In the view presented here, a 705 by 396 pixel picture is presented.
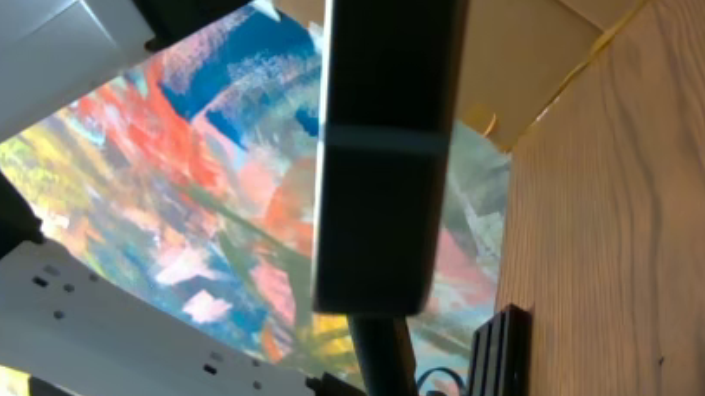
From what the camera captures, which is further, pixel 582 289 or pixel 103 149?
pixel 103 149

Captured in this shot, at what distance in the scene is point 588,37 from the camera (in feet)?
2.248

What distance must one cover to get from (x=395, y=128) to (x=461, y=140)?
80.4 centimetres

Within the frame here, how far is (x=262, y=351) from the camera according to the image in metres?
1.316

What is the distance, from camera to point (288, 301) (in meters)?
1.182

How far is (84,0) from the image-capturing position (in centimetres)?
20.5

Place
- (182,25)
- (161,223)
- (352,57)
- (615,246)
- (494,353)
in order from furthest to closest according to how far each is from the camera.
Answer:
(161,223) → (494,353) → (615,246) → (182,25) → (352,57)

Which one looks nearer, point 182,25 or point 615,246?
point 182,25

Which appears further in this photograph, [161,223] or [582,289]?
[161,223]

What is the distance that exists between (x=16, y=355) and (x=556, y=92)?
2.189ft

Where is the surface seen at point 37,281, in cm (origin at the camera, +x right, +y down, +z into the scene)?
(-16.9, 4.5, 30.9)

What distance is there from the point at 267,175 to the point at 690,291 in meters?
0.756

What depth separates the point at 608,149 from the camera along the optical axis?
52.8 centimetres

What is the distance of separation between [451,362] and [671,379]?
2.922ft

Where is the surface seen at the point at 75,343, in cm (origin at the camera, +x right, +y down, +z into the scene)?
(-14.5, 7.6, 29.8)

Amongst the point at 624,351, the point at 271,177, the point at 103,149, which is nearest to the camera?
the point at 624,351

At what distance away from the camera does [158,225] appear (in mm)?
1152

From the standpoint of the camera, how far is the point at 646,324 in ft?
1.150

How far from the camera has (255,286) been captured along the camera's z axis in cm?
117.9

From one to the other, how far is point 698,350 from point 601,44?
483 mm

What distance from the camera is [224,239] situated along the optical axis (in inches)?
44.15

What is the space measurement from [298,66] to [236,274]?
503mm

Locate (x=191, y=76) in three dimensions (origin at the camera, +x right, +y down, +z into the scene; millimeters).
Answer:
(-253, -191, 921)
